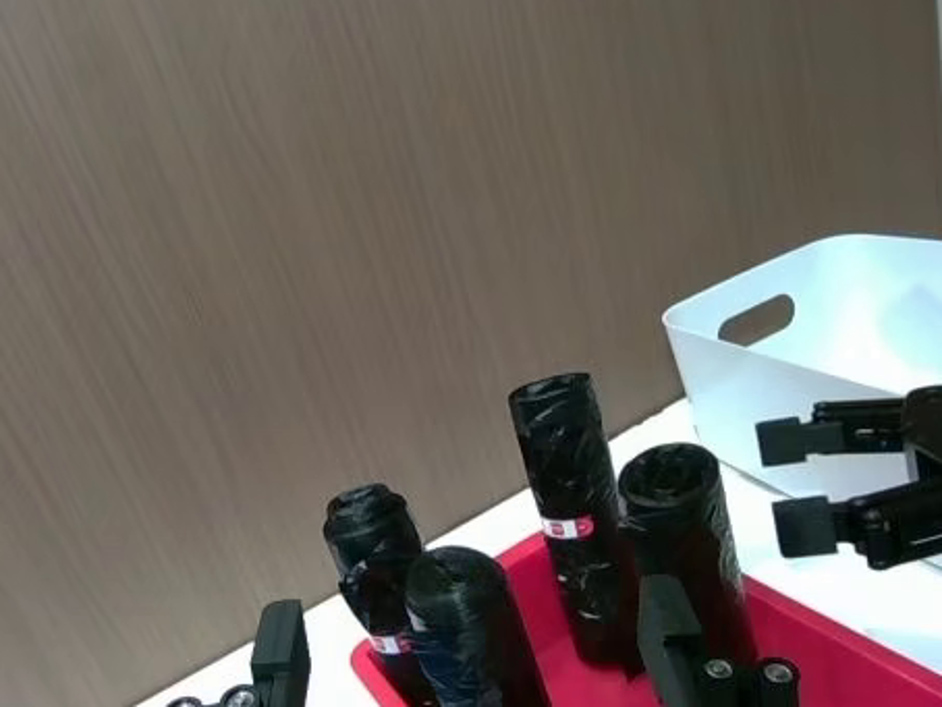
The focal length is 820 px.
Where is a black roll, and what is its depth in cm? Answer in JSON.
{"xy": [469, 637], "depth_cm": 29.4}
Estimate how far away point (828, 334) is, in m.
0.673
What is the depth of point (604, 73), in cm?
63.2
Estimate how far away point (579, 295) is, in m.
0.661
